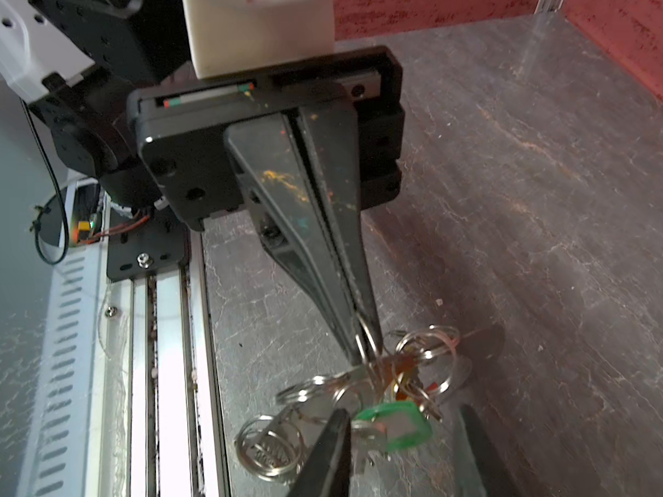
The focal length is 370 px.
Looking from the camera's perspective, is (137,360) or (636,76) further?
(636,76)

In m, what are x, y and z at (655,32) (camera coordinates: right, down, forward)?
(0.541, -0.338, 0.508)

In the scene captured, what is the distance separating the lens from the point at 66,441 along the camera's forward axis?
0.334 m

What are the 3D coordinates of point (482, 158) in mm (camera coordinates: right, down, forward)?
(203, -113, 460)

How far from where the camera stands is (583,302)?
350 millimetres

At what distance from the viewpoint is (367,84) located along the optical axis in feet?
0.492

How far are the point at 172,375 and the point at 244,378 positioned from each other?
6.1 cm

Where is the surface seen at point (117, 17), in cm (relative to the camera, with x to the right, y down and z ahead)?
(-10.3, -10.8, 19.6)

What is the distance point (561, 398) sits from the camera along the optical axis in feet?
1.013

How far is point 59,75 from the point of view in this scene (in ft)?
1.015

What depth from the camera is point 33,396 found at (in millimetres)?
354

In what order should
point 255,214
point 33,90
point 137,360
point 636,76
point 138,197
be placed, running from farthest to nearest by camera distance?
point 636,76 > point 138,197 > point 137,360 > point 33,90 > point 255,214

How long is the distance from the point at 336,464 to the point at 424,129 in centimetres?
47.7

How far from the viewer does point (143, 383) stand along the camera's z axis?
0.353 meters

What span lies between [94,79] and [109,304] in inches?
7.39

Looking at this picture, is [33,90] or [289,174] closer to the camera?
[289,174]

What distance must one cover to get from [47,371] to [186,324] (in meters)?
0.106

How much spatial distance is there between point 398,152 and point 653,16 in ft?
2.221

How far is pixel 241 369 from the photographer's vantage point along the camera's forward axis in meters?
0.351

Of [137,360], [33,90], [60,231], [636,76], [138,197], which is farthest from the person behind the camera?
[636,76]

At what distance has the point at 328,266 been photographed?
119mm

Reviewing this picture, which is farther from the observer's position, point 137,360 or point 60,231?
point 60,231

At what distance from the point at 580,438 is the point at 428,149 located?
0.341 metres
